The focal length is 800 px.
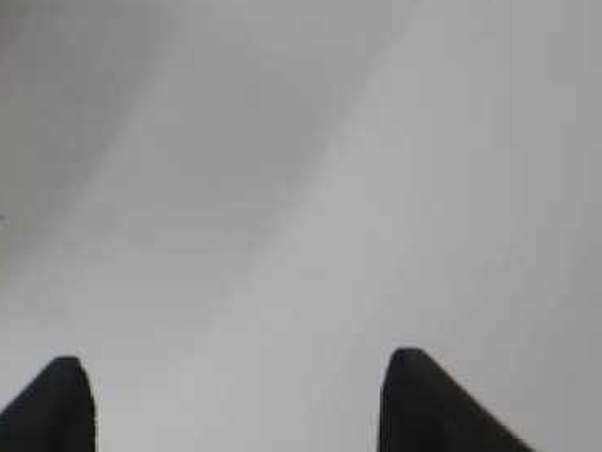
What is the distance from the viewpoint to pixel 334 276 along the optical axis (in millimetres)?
362

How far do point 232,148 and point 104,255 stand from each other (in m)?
0.07

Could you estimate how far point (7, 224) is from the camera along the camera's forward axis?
0.34 m

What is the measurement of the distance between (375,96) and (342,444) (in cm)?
15.8

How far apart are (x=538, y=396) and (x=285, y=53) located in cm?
19.2

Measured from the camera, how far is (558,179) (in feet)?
1.25

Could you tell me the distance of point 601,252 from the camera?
1.248ft

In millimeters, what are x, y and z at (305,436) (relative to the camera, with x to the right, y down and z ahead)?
(2, 92, 350)

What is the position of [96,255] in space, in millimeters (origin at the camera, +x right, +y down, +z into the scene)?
(-90, 13, 348)

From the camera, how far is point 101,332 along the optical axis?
0.34m

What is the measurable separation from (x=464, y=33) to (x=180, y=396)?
212 mm

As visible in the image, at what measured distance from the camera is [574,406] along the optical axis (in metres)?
0.37

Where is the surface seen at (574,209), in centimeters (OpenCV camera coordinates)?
(12.5, -0.7, 38.2)

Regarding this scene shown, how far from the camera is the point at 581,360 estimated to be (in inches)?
14.65

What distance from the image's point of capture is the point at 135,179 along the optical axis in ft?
1.17

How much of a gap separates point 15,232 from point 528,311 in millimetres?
231

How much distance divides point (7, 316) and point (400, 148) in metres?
0.19

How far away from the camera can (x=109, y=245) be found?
1.146 ft
